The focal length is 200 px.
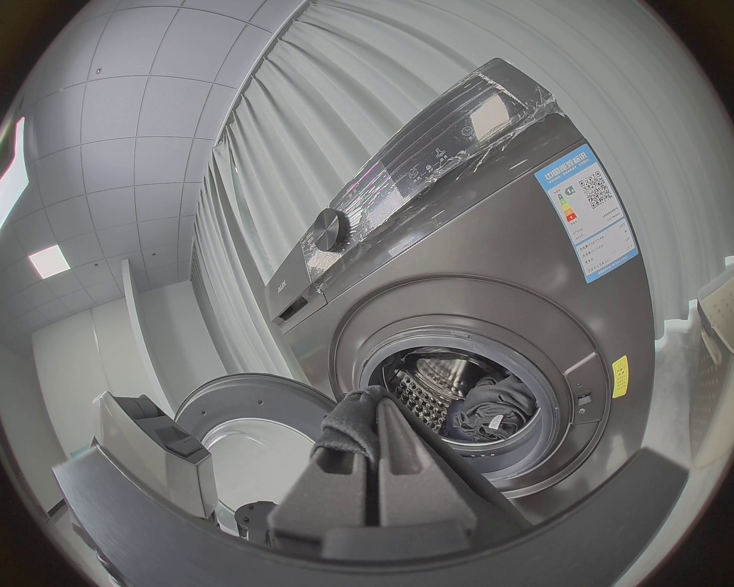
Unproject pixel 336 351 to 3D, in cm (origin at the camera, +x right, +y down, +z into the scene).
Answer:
(-5.8, 11.0, 36.0)

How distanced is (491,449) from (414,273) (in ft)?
1.246

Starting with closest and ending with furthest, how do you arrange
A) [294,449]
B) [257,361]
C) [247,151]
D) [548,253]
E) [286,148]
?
[548,253], [294,449], [286,148], [247,151], [257,361]

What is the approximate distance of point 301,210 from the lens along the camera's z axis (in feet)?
3.402

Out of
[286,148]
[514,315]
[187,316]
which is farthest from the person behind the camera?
[187,316]

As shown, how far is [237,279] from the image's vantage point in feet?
4.616

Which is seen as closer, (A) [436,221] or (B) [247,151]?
(A) [436,221]

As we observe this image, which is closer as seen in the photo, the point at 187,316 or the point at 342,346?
the point at 342,346

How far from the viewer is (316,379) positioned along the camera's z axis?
0.422 meters

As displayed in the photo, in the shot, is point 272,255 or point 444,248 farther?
point 272,255

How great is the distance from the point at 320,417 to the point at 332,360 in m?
0.114

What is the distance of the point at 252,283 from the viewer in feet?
4.261

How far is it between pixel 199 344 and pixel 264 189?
3689mm

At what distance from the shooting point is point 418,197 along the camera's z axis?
18.7 centimetres

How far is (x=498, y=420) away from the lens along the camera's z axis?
1.000ft

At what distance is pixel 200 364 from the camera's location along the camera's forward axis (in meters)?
2.995

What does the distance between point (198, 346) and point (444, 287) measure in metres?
4.599

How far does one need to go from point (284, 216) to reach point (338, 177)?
439 mm

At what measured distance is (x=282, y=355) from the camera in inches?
50.28

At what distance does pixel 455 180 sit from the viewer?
166 millimetres

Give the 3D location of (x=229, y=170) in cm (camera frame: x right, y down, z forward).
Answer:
(-124.2, -110.2, 138.7)

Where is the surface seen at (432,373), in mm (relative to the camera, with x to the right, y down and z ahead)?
(209, 260, 597)

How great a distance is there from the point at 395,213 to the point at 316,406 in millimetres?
357
